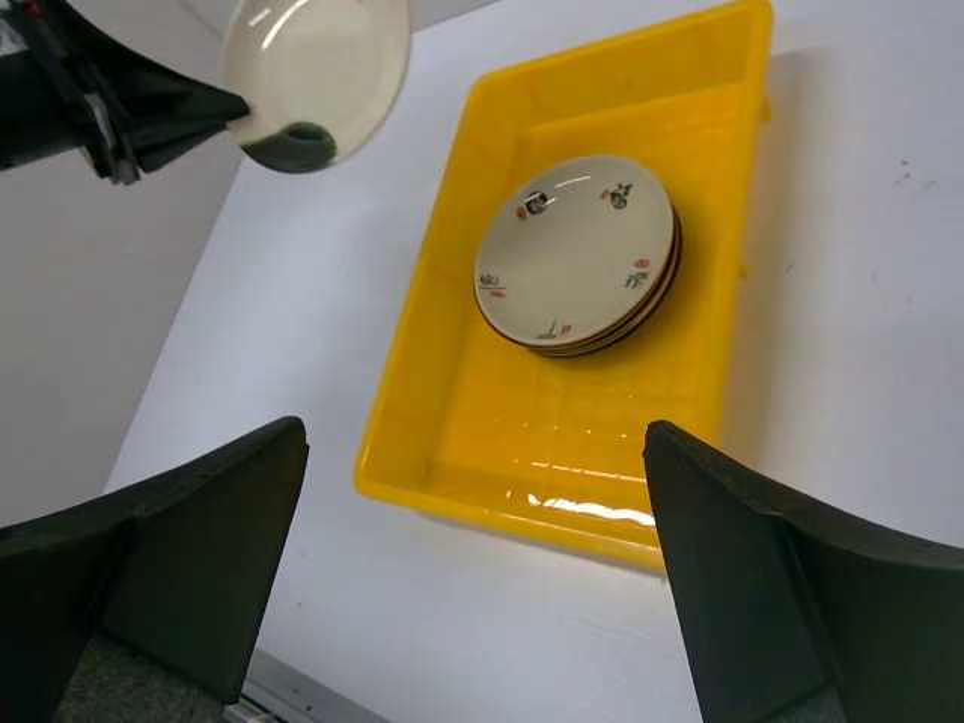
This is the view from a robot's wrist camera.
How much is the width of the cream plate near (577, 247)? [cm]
15.1 cm
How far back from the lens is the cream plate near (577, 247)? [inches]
17.1 in
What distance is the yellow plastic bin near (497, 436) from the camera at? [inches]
17.4 in
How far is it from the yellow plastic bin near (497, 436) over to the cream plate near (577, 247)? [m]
0.151 m
